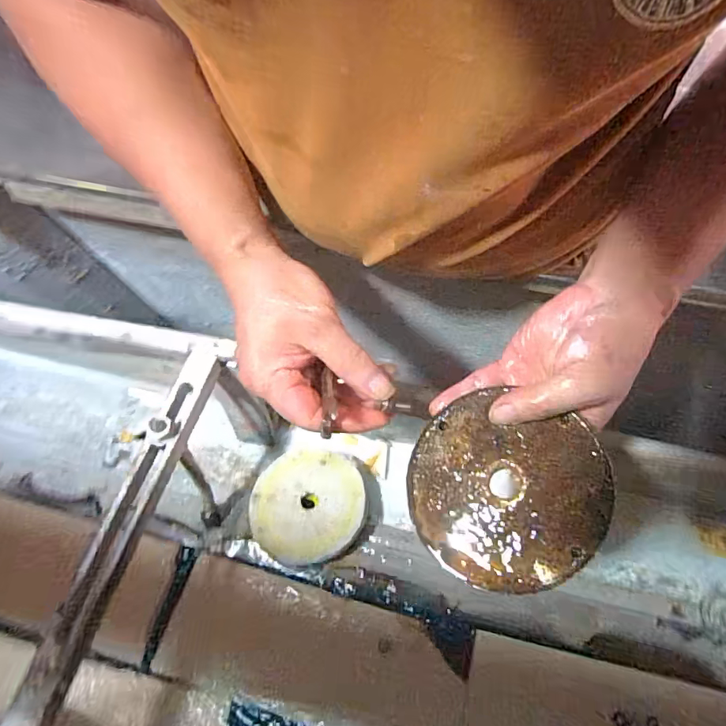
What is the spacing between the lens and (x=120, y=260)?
1.970ft

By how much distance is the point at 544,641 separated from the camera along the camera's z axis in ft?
1.473

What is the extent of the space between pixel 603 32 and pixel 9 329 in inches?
24.42

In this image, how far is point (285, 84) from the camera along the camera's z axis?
0.238 metres

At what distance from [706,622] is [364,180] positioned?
522mm

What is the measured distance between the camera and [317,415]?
29.1 centimetres

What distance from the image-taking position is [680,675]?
16.20 inches

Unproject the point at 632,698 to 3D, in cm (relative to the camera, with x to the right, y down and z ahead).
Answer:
(25.4, 31.6, 41.3)

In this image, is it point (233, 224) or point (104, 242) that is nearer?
point (233, 224)

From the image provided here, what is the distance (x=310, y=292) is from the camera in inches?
11.81

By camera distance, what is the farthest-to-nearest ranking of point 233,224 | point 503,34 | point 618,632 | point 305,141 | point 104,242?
point 104,242, point 618,632, point 233,224, point 305,141, point 503,34

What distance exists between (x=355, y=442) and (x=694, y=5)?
476 mm

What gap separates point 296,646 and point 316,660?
0.081 feet

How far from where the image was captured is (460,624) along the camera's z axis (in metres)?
0.461

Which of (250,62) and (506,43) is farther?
(250,62)

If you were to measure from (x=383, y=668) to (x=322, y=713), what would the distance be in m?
0.067

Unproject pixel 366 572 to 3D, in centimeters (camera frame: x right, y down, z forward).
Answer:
(0.7, 22.4, 50.5)

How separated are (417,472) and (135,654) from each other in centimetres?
38.3

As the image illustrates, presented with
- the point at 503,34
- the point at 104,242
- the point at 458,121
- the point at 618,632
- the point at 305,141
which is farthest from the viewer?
the point at 104,242

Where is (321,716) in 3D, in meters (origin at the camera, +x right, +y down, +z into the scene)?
(-0.037, 0.334, 0.446)

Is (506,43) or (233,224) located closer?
(506,43)

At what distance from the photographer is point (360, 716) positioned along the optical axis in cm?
44.1

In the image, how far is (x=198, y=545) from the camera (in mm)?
536
